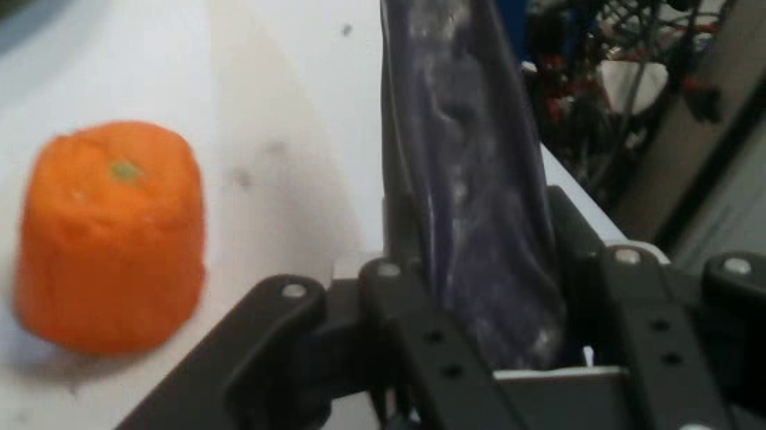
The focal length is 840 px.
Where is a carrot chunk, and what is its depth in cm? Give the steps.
Pixel: (111, 236)
Edge pixels: (106, 357), (113, 123)
Size in the image = sqrt((113 - 106)^2 + (357 - 123)^2) = 234 px
Actual size ≈ 6.9 cm
Depth = focal length * actual size / size in the image = 840 * 6.9 / 234 = 24.8 cm
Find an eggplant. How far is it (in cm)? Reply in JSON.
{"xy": [455, 125], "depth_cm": 17.0}
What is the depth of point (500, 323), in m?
0.154
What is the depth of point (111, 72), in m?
0.344
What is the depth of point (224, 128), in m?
0.330
